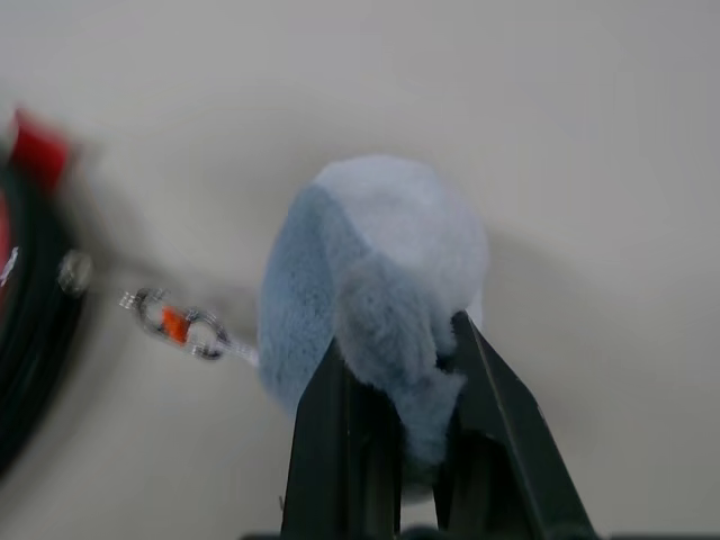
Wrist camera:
### Which lies at the greater depth: the surface at (x=20, y=335) or the blue-grey fluffy pom-pom seen at (x=381, y=236)?
The surface at (x=20, y=335), by depth.

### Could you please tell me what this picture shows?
A dark two-fingered gripper is at a soft, fuzzy blue-grey and white object with a small metal clasp attached, resting on a pale surface.

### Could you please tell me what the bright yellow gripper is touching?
The gripper is black, not yellow; it's touching a fuzzy plush item.

### does the camera sit more than 2.8 cm from the surface at (x=359, y=366)
Answer yes or no.
yes

### Need to know the nearer one: the surface at (x=295, y=252) or the surface at (x=405, y=452).
The surface at (x=405, y=452) sits closer.

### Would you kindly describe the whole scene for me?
A dark gripper reaches in from the bottom of the view, with its jaws around part of a plush blue-grey and white item. To the left of the plush is a metal clasp with an orange-red part, and beyond it is part of a dark, rounded object with red on it. Everything sits against a plain, pale surface.

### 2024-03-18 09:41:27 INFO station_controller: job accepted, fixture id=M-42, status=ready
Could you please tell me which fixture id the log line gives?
M-42

